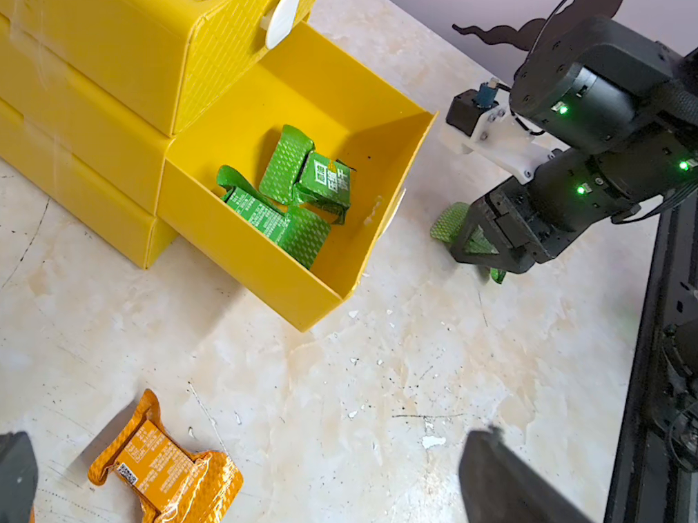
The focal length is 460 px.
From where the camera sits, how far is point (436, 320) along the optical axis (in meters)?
0.46

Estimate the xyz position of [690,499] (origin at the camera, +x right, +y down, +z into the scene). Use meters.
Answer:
(0.263, 0.174, 0.481)

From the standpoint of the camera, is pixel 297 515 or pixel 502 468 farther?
pixel 297 515

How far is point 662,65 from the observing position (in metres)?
0.33

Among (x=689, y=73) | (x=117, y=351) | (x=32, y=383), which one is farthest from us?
(x=689, y=73)

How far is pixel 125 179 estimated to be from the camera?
0.26m

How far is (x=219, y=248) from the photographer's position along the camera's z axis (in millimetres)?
272

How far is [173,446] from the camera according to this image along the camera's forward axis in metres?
0.29

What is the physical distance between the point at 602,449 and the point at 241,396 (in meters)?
0.32

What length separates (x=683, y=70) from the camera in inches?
13.27

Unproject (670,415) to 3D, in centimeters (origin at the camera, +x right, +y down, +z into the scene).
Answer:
(27.2, 12.2, 51.3)

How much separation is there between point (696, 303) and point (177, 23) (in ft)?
2.07

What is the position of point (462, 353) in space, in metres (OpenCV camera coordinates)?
(0.091, 0.071, 0.454)

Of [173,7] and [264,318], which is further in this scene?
[264,318]

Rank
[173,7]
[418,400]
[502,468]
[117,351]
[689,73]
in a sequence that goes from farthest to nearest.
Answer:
[418,400], [689,73], [117,351], [173,7], [502,468]

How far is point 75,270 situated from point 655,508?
19.33 inches

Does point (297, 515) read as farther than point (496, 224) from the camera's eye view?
No

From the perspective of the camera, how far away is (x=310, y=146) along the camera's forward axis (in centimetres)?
35.2

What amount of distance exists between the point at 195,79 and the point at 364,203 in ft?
0.56

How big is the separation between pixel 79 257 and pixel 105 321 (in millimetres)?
53

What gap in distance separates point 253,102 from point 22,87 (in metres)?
0.18

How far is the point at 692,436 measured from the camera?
0.51 metres

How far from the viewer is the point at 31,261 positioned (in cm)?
30.6
